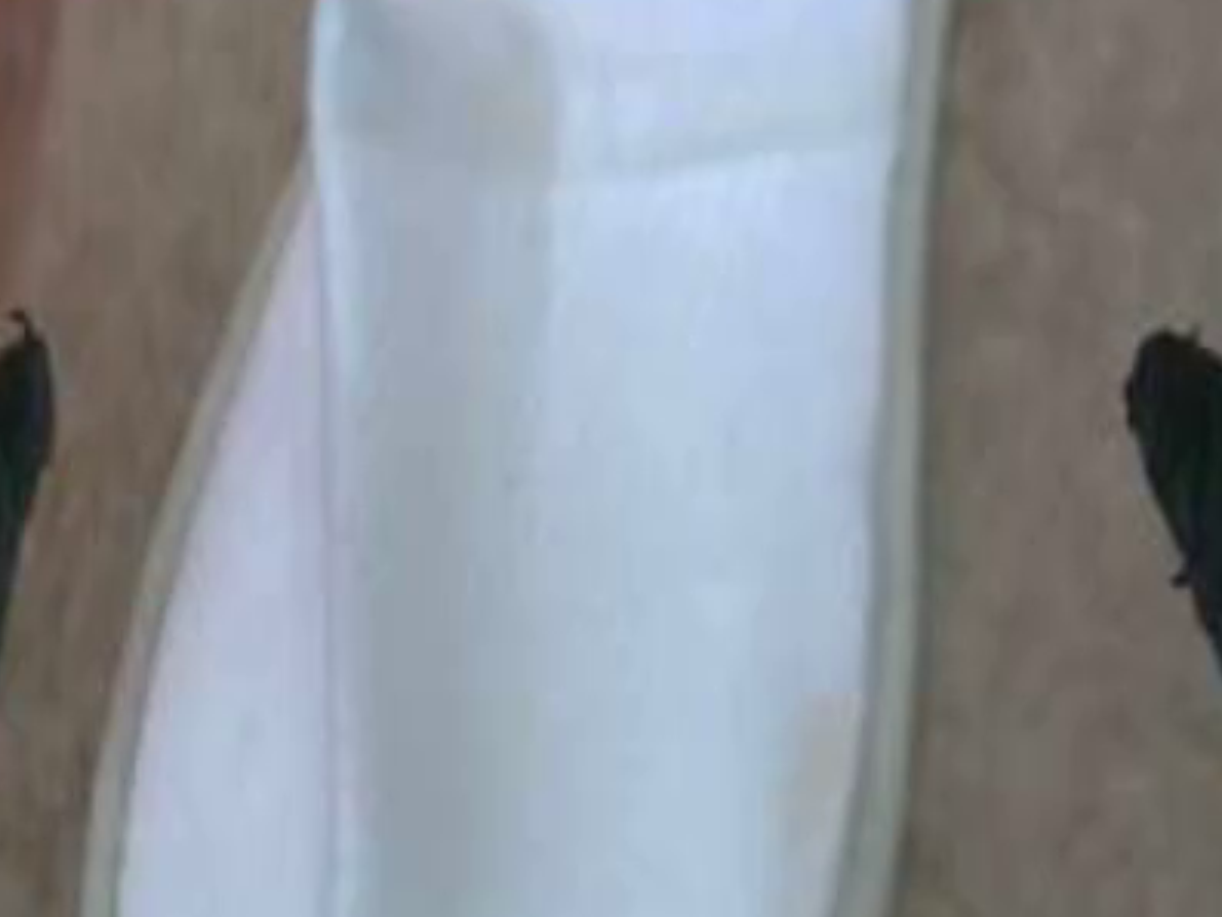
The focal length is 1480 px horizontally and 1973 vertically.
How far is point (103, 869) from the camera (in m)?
0.21
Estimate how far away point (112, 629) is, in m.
0.23
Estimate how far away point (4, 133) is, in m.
0.25
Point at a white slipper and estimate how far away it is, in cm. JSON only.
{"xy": [503, 770], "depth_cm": 19.2}
